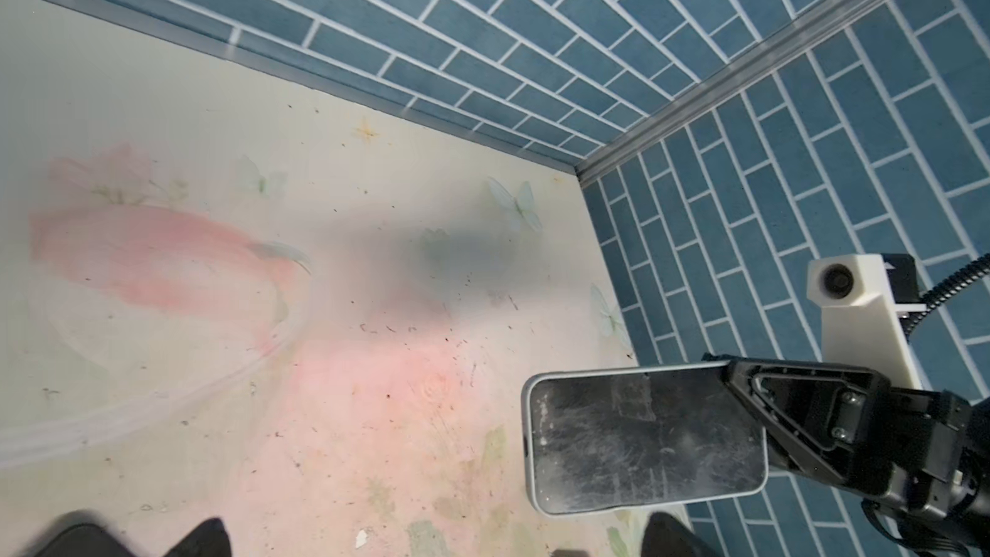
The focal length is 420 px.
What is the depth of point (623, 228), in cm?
77.9
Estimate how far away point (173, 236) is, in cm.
31.1
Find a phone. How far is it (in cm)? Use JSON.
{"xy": [640, 436], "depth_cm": 23.2}
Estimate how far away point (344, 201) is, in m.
0.42
